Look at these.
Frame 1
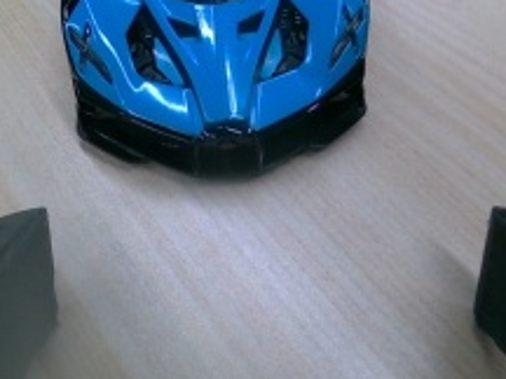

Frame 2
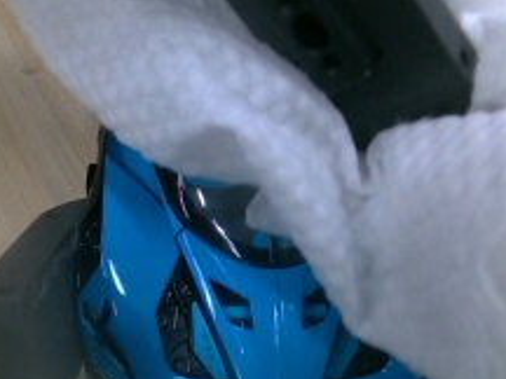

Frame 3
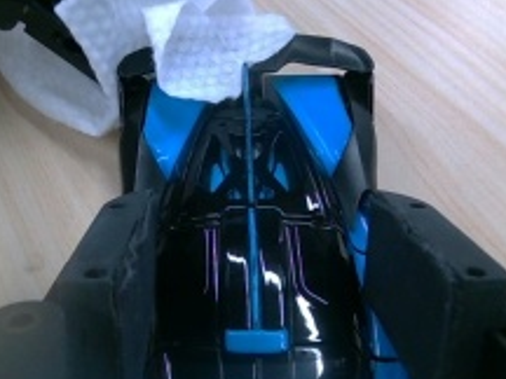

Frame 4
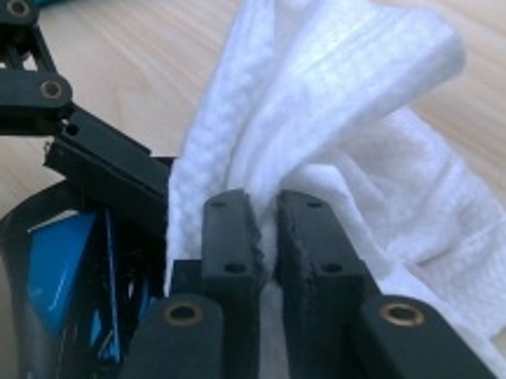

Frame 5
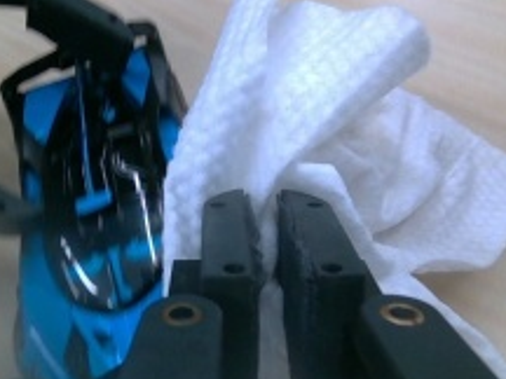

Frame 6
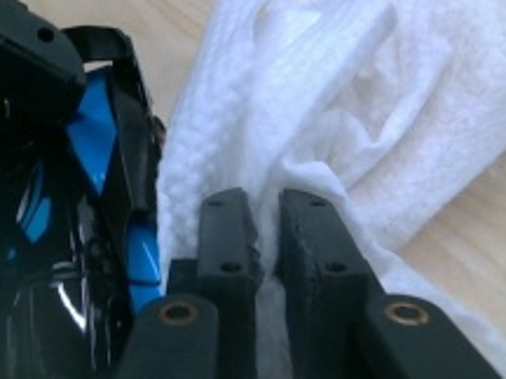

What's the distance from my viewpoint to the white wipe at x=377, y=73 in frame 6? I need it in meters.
0.113 meters
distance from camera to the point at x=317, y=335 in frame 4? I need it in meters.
0.071 meters
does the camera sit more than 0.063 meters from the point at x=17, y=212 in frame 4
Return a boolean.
true
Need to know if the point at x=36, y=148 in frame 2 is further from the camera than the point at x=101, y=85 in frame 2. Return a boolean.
true
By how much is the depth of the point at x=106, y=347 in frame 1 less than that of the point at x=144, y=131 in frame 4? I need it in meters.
0.101 meters
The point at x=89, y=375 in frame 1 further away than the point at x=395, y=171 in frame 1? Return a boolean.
false
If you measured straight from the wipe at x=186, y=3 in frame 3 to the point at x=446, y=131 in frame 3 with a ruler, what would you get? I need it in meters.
0.095 meters
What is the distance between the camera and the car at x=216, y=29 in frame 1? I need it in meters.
0.112 meters
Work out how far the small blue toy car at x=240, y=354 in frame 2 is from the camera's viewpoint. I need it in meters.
0.073 meters
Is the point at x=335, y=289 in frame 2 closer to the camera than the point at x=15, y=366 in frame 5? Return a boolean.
true
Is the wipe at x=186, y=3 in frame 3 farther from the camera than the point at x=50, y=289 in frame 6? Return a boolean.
true
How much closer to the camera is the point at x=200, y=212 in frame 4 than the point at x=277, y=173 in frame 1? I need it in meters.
0.027 meters
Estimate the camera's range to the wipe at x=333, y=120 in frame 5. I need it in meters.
0.097 meters
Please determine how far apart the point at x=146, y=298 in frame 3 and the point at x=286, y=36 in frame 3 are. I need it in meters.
0.082 meters
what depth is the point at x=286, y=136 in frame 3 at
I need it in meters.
0.111 meters
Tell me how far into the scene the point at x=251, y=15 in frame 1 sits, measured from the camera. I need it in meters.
0.114 meters
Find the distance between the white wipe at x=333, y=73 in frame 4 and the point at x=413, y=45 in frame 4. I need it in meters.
0.017 meters
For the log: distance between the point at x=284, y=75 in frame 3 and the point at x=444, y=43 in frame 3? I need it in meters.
0.096 meters
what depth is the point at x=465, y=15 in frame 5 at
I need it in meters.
0.219 meters
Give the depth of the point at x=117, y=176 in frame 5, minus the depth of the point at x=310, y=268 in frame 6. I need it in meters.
0.084 meters
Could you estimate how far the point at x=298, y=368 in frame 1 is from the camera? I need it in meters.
0.099 meters
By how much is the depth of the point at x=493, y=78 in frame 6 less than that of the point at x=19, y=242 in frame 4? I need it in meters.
0.021 meters
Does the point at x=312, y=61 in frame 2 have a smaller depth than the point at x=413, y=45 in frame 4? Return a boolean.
true
